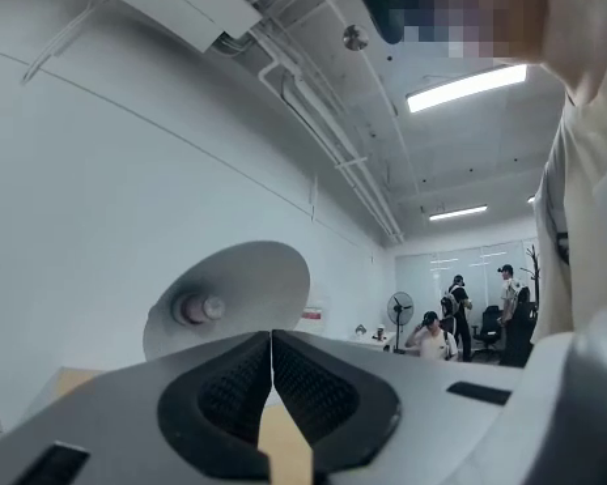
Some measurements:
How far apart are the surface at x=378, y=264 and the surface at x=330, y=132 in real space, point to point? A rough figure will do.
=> 3.5 meters.
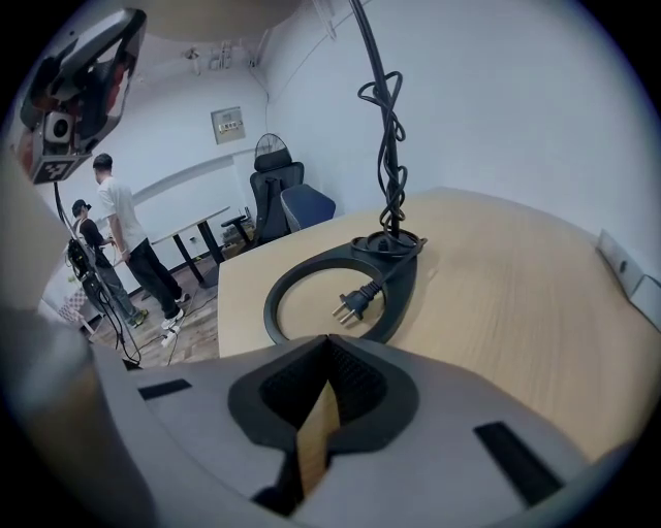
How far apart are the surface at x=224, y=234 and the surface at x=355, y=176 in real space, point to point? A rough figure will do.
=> 2.0 meters.
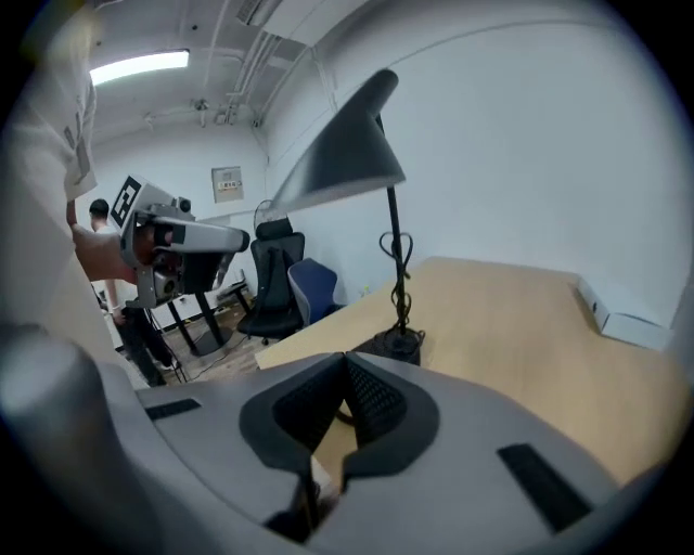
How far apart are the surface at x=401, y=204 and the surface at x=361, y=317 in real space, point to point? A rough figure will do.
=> 0.9 meters.
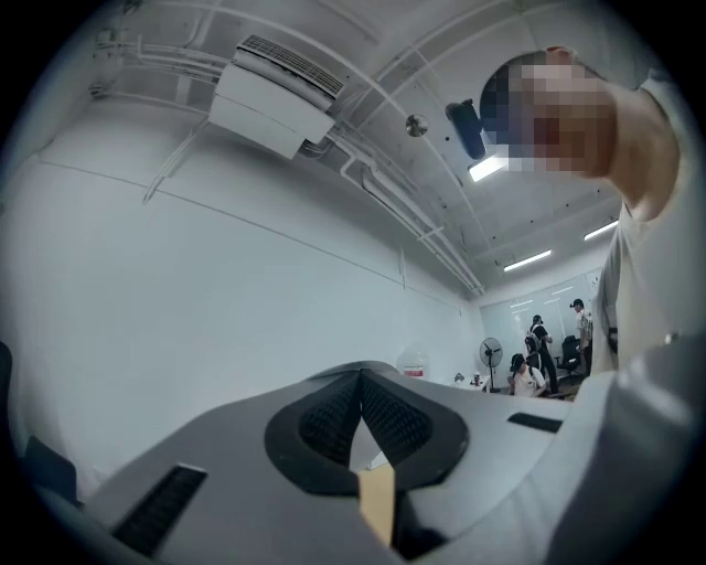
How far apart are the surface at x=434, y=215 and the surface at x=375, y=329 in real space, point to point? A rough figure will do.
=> 1.7 meters.
